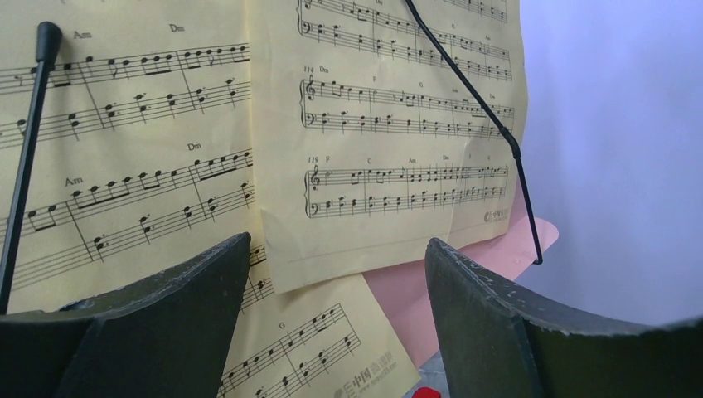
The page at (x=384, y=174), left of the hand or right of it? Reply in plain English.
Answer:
I'd say right.
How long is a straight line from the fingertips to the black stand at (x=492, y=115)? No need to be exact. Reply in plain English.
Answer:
About 12 cm straight-line.
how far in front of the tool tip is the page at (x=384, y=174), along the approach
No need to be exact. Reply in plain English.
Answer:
I'd say 5 cm.
